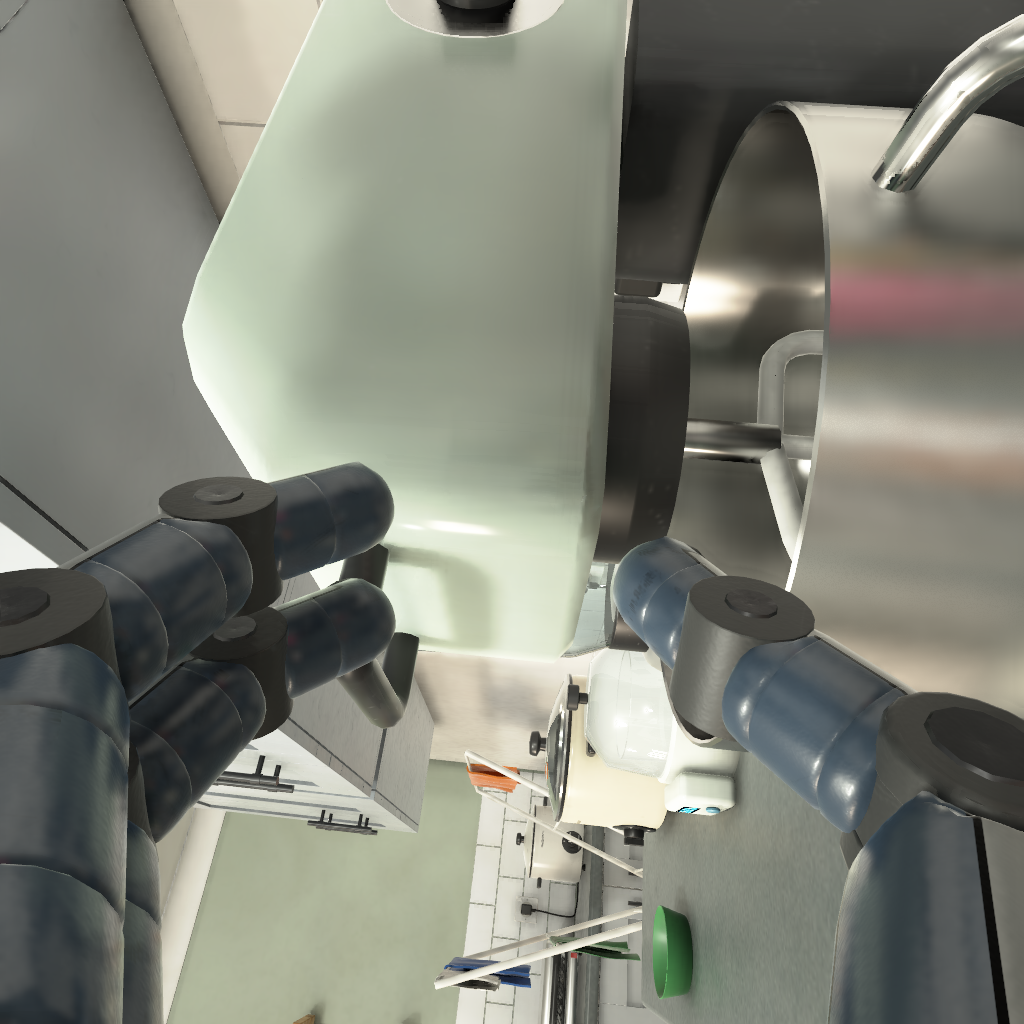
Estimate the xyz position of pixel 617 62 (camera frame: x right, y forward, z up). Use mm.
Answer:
(37, 246, 158)

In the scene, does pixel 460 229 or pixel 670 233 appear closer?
pixel 460 229

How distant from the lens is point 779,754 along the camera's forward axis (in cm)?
9.0

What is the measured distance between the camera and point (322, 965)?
2.541m

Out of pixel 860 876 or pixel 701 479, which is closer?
pixel 860 876

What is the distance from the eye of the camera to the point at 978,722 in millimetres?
80

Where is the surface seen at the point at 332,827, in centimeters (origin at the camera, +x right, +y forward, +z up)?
(-44.5, 172.8, -78.2)

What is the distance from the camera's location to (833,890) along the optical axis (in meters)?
0.531

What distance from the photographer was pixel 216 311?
0.183 m

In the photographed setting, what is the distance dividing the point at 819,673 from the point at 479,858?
9.650ft

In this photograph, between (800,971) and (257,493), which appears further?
(800,971)

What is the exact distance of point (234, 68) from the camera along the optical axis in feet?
1.586

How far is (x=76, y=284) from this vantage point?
16.95 inches

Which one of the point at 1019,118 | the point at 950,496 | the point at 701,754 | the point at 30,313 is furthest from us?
the point at 701,754

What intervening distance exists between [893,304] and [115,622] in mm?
145

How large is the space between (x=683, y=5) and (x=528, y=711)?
1.901 m

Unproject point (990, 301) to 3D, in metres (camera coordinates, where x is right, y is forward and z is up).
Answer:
(0.095, 0.139, 0.042)

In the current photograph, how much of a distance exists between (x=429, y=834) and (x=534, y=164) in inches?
114.61

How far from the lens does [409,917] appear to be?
2615 millimetres

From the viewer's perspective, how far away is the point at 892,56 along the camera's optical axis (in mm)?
256

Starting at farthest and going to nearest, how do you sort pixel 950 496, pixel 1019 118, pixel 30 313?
pixel 30 313 → pixel 1019 118 → pixel 950 496

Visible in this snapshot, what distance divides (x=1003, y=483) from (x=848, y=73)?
0.197 meters

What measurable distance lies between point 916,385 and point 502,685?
1.729 metres
